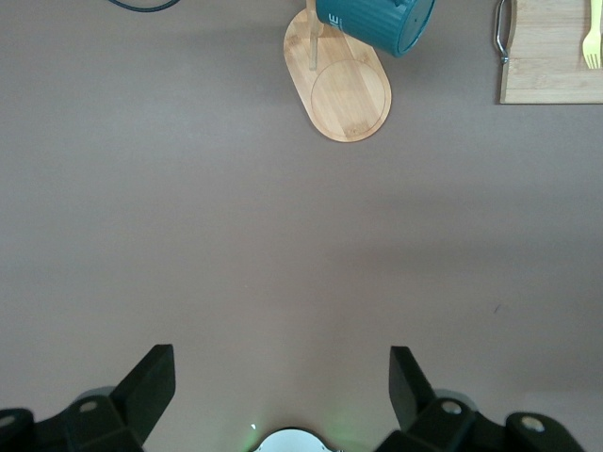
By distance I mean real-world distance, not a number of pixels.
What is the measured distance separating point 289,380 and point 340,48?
59.6 cm

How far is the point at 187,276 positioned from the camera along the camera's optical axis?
2.165 ft

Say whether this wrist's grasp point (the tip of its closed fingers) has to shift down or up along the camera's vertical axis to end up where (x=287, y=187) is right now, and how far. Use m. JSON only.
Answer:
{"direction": "up", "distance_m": 0.134}

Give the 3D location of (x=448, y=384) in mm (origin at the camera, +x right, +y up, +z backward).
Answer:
(275, -297, -696)

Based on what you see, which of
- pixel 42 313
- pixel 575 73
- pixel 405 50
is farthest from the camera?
pixel 42 313

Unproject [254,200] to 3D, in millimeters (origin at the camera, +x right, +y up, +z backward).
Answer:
(-85, 52, -631)

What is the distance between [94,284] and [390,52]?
625 millimetres

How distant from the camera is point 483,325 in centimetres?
67.1

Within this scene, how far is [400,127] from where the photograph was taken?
0.60 m

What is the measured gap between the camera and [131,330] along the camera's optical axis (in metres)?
0.68

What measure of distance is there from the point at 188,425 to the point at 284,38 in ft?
2.42

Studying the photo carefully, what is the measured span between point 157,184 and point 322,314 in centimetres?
37.3

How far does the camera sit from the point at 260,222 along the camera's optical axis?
63.9cm

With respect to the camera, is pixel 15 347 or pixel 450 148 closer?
pixel 450 148

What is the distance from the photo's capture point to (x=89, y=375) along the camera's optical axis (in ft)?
2.31

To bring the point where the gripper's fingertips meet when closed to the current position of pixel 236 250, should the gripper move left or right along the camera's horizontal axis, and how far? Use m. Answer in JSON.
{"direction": "left", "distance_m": 0.109}

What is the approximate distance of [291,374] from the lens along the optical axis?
69.6 centimetres

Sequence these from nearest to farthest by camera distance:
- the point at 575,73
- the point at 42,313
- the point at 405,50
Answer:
the point at 405,50, the point at 575,73, the point at 42,313

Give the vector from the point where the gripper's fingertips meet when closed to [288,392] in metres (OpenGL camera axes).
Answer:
(-0.020, -0.252, -0.540)

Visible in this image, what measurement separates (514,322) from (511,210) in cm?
21.1

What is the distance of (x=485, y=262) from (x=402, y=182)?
0.21 m

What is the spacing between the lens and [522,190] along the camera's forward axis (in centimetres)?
62.1

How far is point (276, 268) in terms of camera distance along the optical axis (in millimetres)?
655

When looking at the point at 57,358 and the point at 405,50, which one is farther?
the point at 57,358

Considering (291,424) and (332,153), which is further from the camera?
(291,424)

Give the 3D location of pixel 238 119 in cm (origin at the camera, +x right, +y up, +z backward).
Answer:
(-10.9, 18.4, -60.5)

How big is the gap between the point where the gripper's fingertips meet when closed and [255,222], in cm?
48.6
